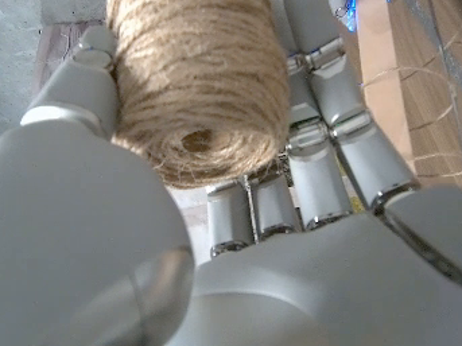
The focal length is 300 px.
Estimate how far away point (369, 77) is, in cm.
27.0
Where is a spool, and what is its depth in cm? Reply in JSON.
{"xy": [194, 49], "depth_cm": 8.3}
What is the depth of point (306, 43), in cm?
10.7
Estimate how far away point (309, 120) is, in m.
0.11
